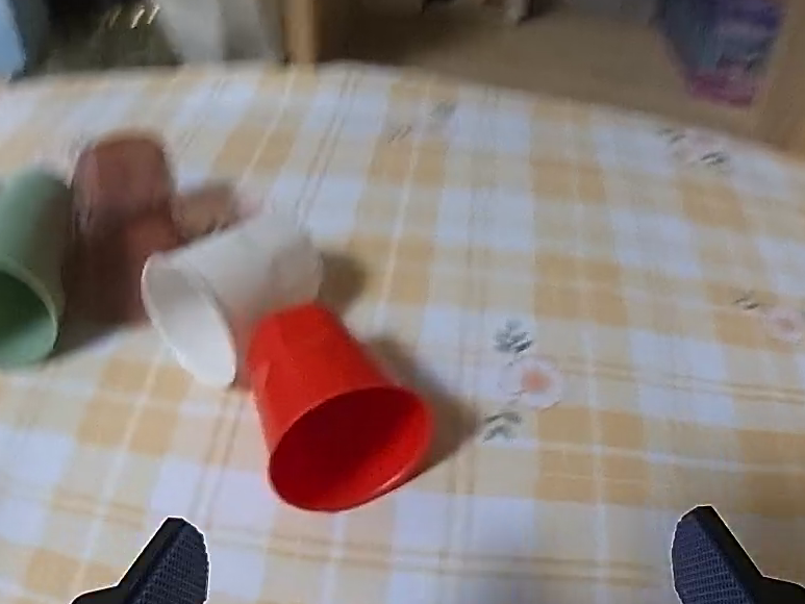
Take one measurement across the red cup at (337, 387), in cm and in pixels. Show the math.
Actual size ≈ 8.2 cm
Edges: (321, 306), (362, 503)
Apparent size = √((362 - 321)² + (503 - 306)²) = 201 px
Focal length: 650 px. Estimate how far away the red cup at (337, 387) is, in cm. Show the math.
Distance from the camera = focal length × actual size / apparent size = 650 × 8.2 / 201 = 26.5 cm
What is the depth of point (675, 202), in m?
0.41
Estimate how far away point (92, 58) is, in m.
0.57
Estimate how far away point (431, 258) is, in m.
0.35
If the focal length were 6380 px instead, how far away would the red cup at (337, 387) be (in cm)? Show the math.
Distance from the camera = focal length × actual size / apparent size = 6380 × 8.2 / 201 = 260.3 cm
